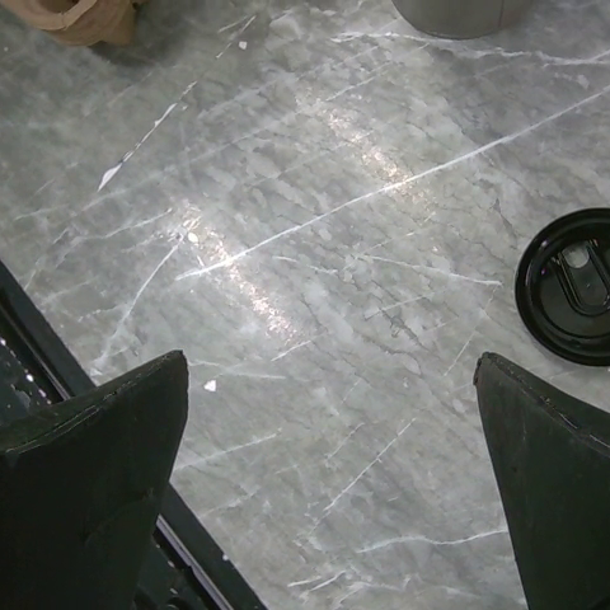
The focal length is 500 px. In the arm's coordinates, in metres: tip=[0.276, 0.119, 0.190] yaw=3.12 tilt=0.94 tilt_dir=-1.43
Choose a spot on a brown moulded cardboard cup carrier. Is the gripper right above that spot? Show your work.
Brown moulded cardboard cup carrier: pixel (74, 22)
Going straight down, the gripper lands at: (405, 344)
Error right in the image: about -0.199 m
Error up in the image: about 0.204 m
Image right, in the arm's axes = (cos(yaw), sin(yaw)) = (cos(3.12), sin(3.12)) = (-1.000, 0.022)
Image up, in the arm's axes = (-sin(yaw), cos(yaw)) = (-0.022, -1.000)
Move = error right * image right + error up * image up = -0.199 * (-1.000, 0.022) + 0.204 * (-0.022, -1.000) = (0.195, -0.208) m
Goal = tip + move = (0.276, 0.119) + (0.195, -0.208) = (0.471, -0.089) m
Length of the move = sqrt(0.195^2 + (-0.208)^2) = 0.285 m
Lined up (within 0.02 m)? 0.285 >= 0.02, so no
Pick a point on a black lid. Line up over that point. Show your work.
Black lid: pixel (601, 285)
Going straight down, the gripper lands at: (405, 344)
Error right in the image: about 0.118 m
Error up in the image: about 0.036 m
Image right, in the arm's axes = (cos(yaw), sin(yaw)) = (cos(3.12), sin(3.12)) = (-1.000, 0.022)
Image up, in the arm's axes = (-sin(yaw), cos(yaw)) = (-0.022, -1.000)
Move = error right * image right + error up * image up = 0.118 * (-1.000, 0.022) + 0.036 * (-0.022, -1.000) = (-0.119, -0.033) m
Goal = tip + move = (0.276, 0.119) + (-0.119, -0.033) = (0.157, 0.086) m
Length of the move = sqrt((-0.119)^2 + (-0.033)^2) = 0.123 m
Lined up already (within 0.02 m)? 0.123 >= 0.02, so no
